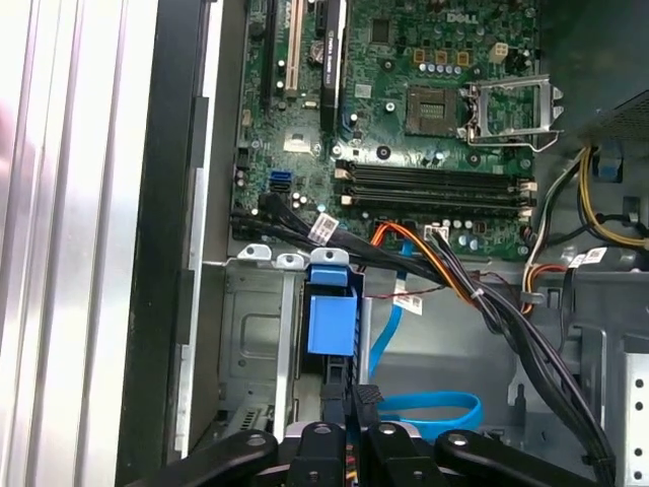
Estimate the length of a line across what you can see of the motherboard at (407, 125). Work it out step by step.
Real size: about 22.8 cm
Edges: (241, 120), (524, 130)
Size in the image = sqrt((524 - 241)^2 + (130 - 120)^2) = 283 px
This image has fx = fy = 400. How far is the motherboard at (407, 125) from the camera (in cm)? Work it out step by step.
Depth = focal length * real size / size in the image = 400 * 22.8 / 283 = 32.2 cm
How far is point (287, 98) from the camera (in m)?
0.331
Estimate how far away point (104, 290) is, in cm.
34.0
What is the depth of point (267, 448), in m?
0.101
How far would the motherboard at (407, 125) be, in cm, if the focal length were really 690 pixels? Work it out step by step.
Depth = focal length * real size / size in the image = 690 * 22.8 / 283 = 55.6 cm
